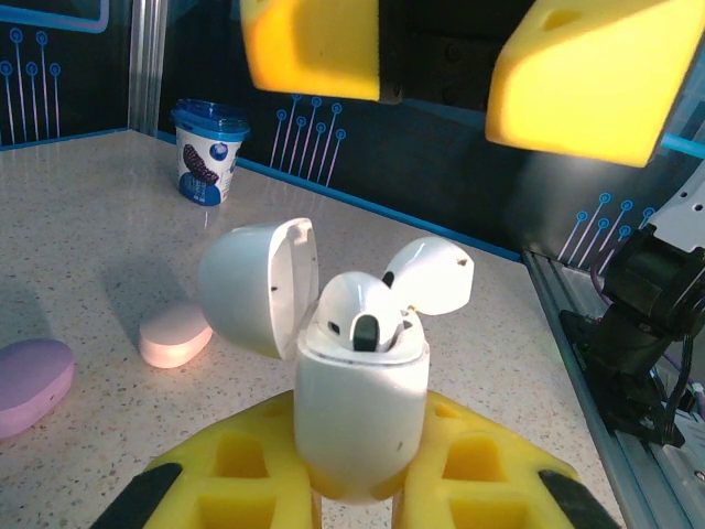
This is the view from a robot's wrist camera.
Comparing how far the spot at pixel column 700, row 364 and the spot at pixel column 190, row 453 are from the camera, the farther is the spot at pixel column 700, row 364.
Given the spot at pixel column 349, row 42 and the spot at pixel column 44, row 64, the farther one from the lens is the spot at pixel column 44, row 64.
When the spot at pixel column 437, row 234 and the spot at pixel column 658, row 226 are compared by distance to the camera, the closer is the spot at pixel column 658, row 226.
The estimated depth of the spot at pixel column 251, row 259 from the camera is 74 mm.
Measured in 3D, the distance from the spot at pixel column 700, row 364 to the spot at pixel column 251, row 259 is 670 mm.
